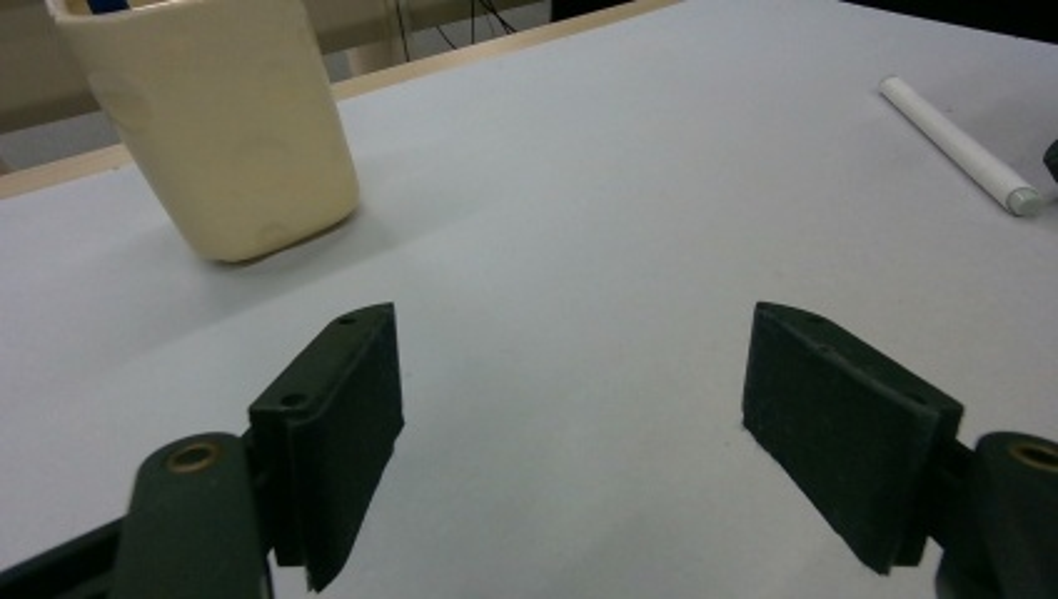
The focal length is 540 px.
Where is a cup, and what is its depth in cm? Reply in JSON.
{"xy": [203, 68], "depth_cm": 19.8}
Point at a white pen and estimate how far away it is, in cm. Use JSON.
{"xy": [1019, 198], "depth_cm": 24.7}
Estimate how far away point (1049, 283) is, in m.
0.219
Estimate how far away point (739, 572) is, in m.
0.145
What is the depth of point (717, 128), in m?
0.332
